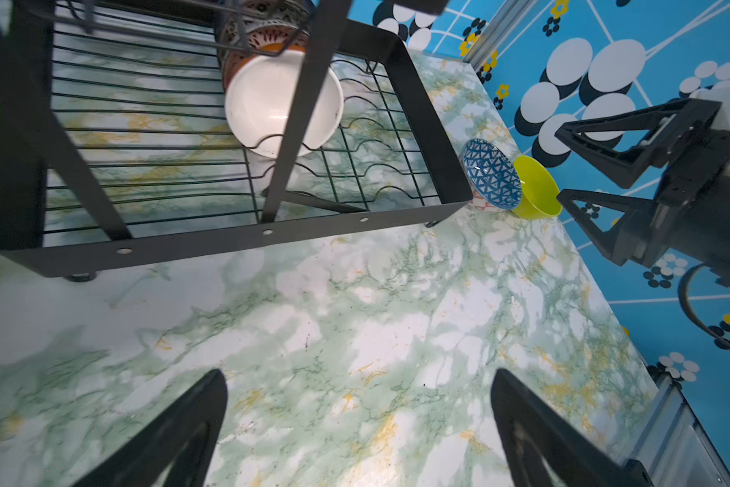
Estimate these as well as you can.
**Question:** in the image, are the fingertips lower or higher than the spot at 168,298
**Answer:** lower

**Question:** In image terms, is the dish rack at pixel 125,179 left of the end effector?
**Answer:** yep

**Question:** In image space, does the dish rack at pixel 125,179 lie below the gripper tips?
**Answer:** nope

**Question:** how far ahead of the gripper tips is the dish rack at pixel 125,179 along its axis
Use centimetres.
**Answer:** 18.6

